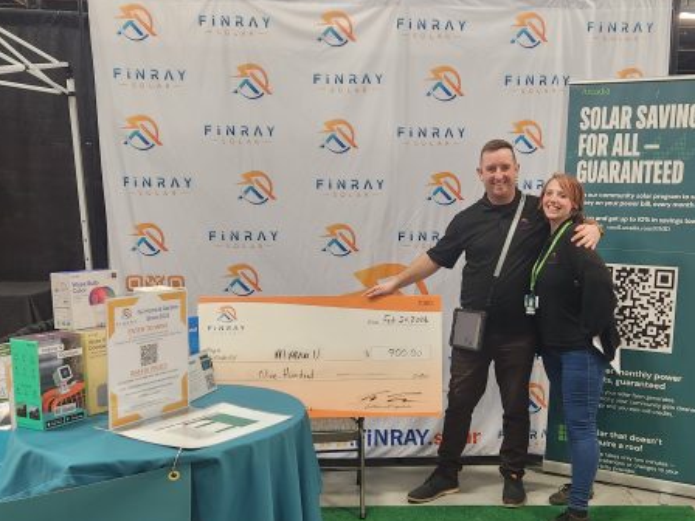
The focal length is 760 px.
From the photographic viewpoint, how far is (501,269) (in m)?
3.39

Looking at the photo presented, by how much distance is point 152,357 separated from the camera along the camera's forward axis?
5.54ft

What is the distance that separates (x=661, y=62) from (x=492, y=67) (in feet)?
2.84

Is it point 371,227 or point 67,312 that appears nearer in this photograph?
point 67,312

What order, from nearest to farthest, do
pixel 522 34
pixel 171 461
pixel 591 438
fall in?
1. pixel 171 461
2. pixel 591 438
3. pixel 522 34

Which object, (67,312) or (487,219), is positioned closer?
(67,312)

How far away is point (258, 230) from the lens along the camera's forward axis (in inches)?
158

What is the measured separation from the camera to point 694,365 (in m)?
3.39

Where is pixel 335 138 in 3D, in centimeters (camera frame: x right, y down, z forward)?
(-5, -62, 396)

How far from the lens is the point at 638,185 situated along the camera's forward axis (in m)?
3.51

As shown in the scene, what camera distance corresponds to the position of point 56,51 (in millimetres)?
4683

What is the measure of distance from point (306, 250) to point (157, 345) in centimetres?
233

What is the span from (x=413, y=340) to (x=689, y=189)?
1.45 metres

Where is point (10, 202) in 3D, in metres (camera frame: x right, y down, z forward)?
(-1.98, -0.33, 4.81)

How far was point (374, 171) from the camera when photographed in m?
3.96

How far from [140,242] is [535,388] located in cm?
221

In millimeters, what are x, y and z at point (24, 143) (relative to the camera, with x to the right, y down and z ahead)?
(-1884, -676, 4794)

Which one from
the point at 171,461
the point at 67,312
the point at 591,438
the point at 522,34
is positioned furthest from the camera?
the point at 522,34

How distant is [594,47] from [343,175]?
1.44 metres

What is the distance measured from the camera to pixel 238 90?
3.96 m

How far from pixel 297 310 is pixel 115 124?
136cm

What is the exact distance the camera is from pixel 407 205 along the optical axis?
3980 millimetres
